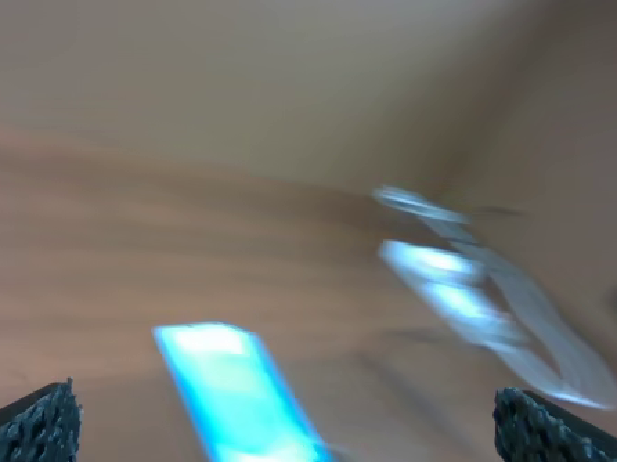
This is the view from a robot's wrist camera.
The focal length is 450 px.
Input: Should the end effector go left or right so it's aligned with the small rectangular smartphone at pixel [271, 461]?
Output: Left
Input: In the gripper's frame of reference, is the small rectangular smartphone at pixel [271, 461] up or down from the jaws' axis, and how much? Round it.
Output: Down: 7 inches
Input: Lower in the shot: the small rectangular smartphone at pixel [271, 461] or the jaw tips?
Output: The small rectangular smartphone at pixel [271, 461]
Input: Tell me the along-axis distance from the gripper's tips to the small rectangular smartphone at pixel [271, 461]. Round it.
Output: Approximately 5 inches
